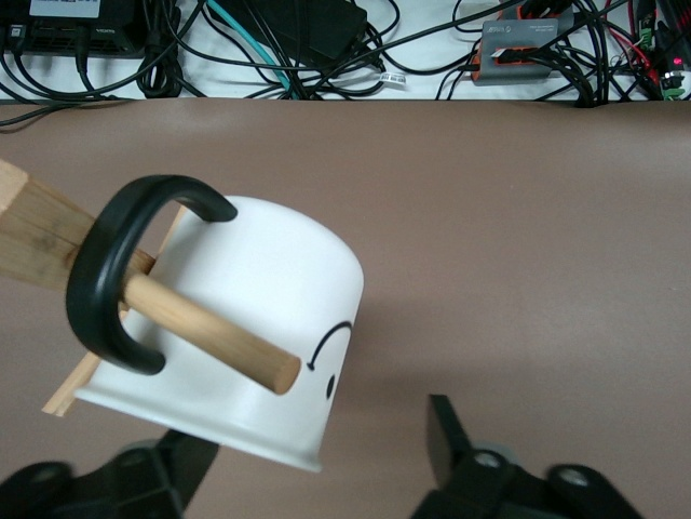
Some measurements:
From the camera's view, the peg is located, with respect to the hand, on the left.
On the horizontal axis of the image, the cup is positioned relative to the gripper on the left.
